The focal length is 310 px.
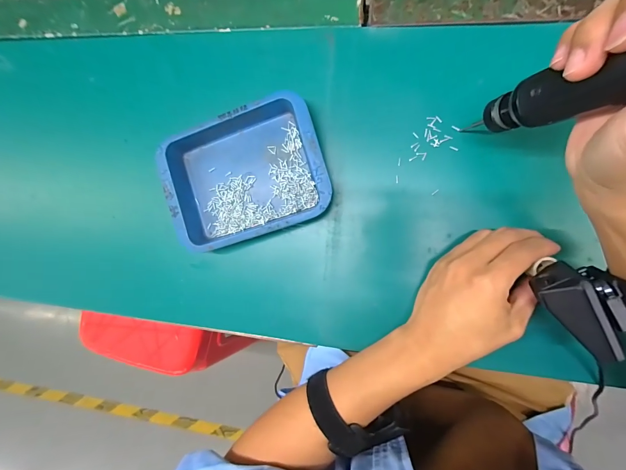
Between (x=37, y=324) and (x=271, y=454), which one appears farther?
(x=37, y=324)

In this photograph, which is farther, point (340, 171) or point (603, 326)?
point (340, 171)

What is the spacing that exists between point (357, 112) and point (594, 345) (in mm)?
259

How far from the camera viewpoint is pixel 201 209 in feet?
1.078

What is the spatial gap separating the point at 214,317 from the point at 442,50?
13.39 inches

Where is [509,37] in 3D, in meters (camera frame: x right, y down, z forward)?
(0.170, -0.171, 0.268)

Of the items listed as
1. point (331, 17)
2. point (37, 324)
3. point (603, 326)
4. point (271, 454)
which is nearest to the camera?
point (603, 326)

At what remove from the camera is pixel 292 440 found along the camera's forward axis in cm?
27.1

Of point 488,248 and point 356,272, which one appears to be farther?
point 356,272

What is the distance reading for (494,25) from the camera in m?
0.272

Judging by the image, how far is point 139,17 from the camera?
34.0 cm

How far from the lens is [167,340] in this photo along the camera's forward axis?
0.626m

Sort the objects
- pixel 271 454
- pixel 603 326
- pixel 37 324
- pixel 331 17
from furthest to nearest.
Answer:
1. pixel 37 324
2. pixel 331 17
3. pixel 271 454
4. pixel 603 326

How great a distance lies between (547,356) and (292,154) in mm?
292

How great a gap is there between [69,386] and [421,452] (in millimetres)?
1518

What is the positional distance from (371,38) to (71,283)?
608 mm

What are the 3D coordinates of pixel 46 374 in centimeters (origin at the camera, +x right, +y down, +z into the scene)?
(-104.1, 54.4, 124.4)

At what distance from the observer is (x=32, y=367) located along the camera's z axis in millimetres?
1219

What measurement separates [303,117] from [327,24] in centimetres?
10.2

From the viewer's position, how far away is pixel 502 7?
0.894ft

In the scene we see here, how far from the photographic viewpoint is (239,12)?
12.60 inches

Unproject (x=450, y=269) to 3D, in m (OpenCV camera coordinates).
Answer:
(0.106, 0.027, 0.241)

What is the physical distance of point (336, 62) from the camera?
0.299 metres
